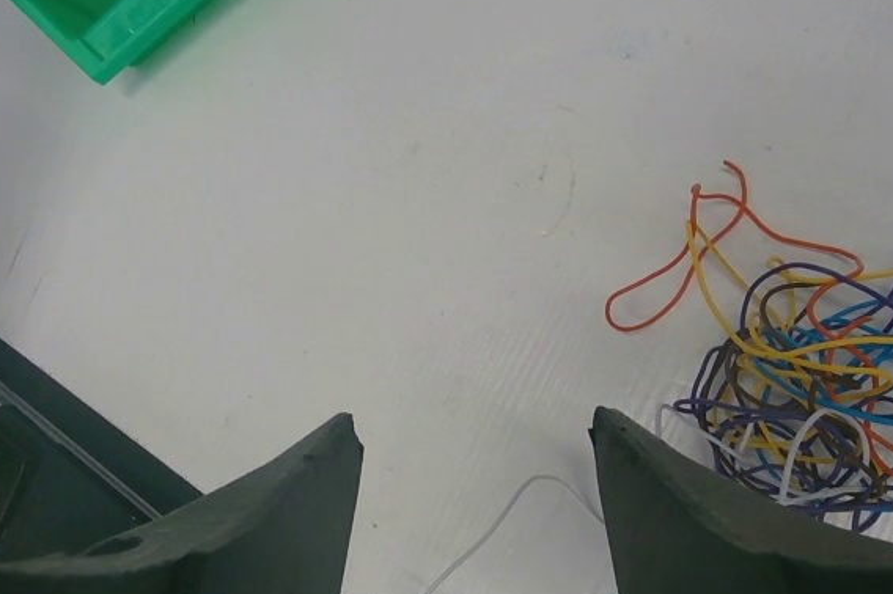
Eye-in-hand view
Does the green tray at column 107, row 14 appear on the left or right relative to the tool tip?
Left

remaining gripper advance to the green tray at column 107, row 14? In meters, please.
Around 0.336 meters

